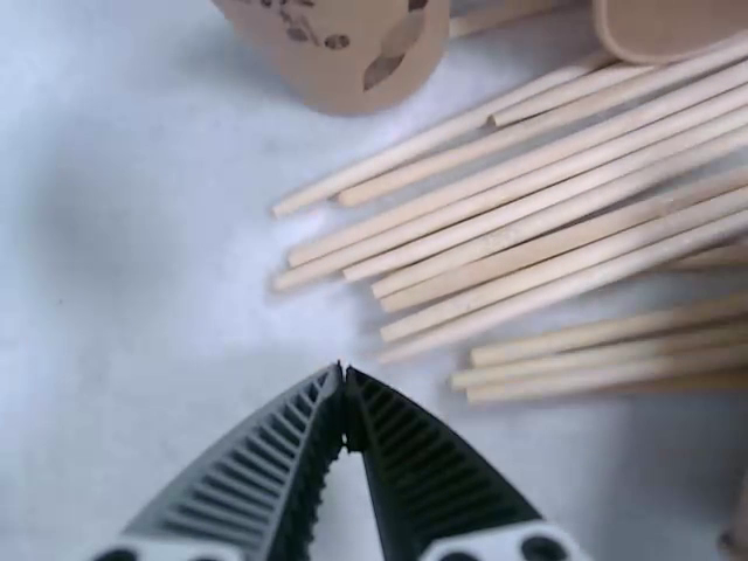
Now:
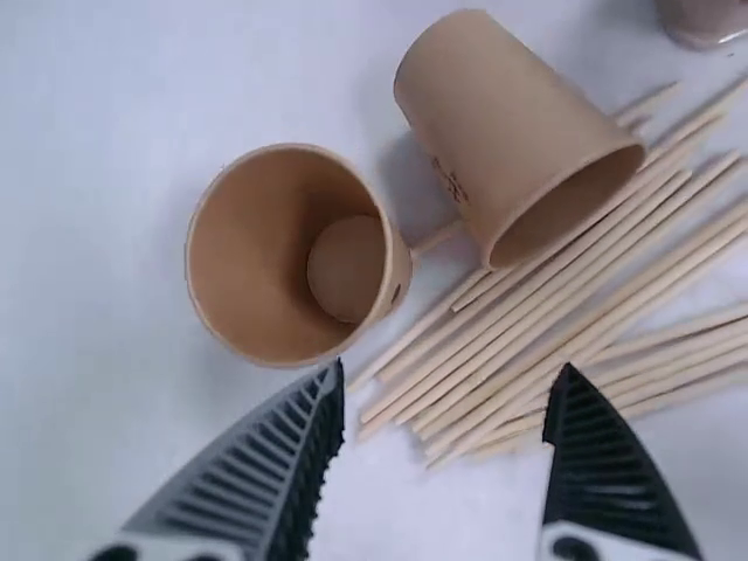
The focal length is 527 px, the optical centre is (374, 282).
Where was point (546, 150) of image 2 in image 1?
out of view
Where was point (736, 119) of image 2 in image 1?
out of view
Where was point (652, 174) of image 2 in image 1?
out of view
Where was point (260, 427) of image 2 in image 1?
on the gripper
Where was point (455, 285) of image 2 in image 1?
[509, 89]
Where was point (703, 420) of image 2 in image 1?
out of view
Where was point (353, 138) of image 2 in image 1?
out of view
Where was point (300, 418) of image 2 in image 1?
on the gripper
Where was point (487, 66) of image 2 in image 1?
out of view
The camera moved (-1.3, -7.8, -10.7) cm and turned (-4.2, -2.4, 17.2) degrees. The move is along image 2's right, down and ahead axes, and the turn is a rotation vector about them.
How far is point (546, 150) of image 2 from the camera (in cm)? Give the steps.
Same point in image 1: out of view, so can't triangulate
Depth by eye ≈ 17.8 cm
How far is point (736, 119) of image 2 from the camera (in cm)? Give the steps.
Same point in image 1: out of view, so can't triangulate
Depth by eye ≈ 23.5 cm
